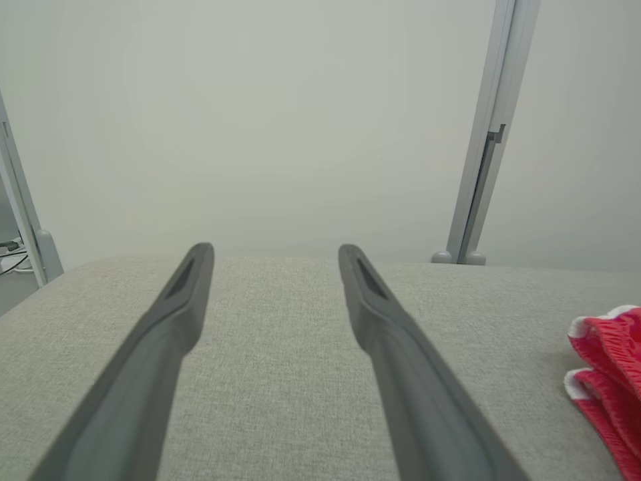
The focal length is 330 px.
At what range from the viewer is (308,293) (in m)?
0.361

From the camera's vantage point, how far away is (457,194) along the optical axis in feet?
2.253

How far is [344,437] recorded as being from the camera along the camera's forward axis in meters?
0.213

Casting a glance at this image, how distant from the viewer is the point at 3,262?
1045mm

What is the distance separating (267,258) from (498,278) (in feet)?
0.942

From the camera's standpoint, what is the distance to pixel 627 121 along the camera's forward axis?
61.9 centimetres

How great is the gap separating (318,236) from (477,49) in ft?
1.476

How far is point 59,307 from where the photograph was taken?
32.8cm

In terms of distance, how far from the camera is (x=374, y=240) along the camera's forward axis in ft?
2.416

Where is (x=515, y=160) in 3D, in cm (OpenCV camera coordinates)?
(37.2, -15.4, 65.8)

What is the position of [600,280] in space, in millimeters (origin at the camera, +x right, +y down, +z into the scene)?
(335, 47, 419)

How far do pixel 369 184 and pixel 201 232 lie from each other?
1.287 ft

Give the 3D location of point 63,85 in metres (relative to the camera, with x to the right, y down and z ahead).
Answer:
(-0.530, -0.321, 0.607)

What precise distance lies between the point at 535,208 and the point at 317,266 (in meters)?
0.525

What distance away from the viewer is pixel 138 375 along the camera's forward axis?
0.060 metres

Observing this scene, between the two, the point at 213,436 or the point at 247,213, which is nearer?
the point at 213,436

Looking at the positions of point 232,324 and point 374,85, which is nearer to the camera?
point 232,324

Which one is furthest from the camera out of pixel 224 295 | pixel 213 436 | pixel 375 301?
pixel 224 295

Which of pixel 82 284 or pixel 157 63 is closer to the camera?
pixel 82 284

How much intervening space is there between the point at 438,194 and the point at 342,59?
1.053 ft

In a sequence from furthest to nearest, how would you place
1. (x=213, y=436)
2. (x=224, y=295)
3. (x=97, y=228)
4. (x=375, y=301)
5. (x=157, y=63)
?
(x=97, y=228), (x=157, y=63), (x=224, y=295), (x=213, y=436), (x=375, y=301)

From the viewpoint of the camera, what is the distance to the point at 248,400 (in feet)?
0.768

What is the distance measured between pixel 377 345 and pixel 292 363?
20.6cm
